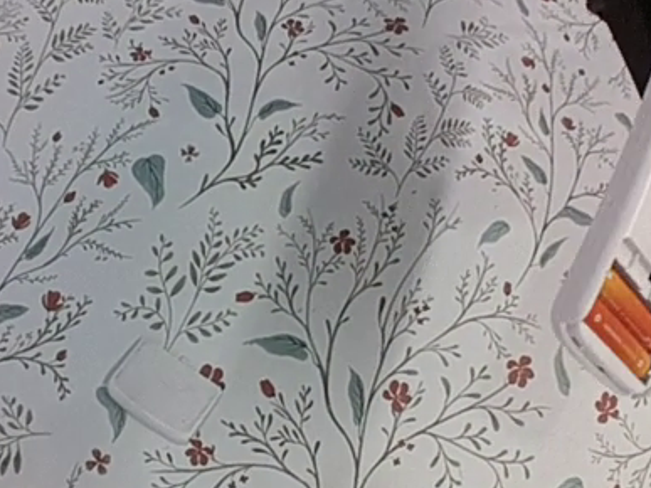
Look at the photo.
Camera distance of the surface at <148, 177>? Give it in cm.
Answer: About 31.3 cm.
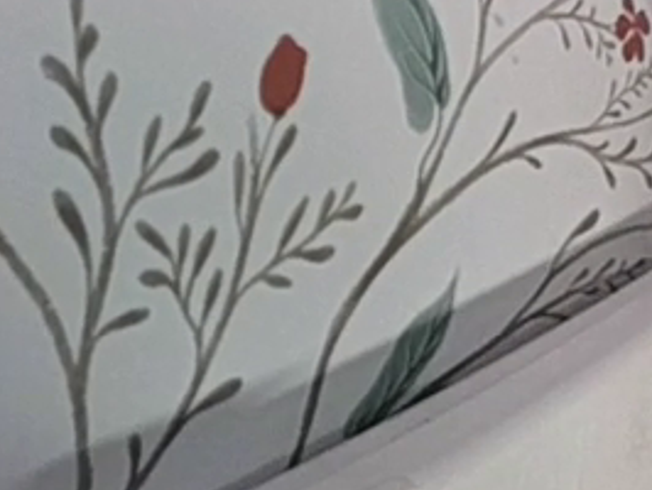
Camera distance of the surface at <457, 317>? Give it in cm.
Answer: About 12.5 cm.
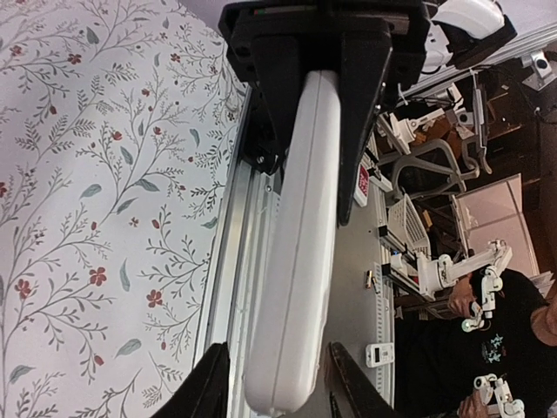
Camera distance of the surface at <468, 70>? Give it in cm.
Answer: About 52.9 cm.
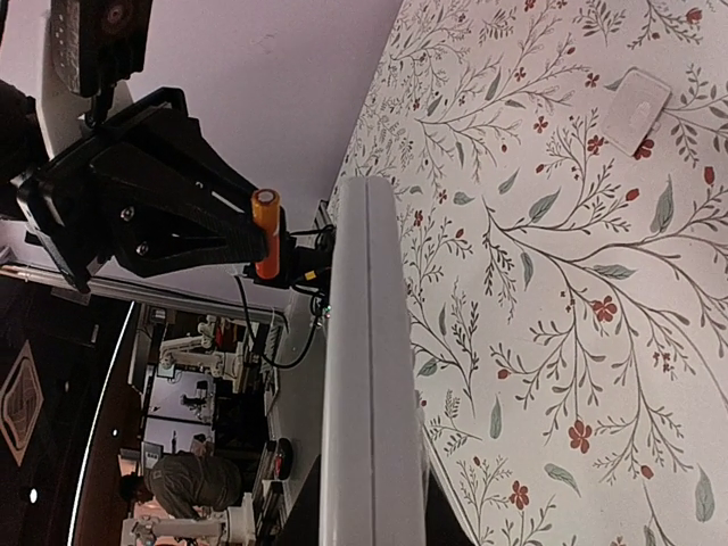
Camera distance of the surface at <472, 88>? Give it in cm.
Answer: About 34.7 cm.
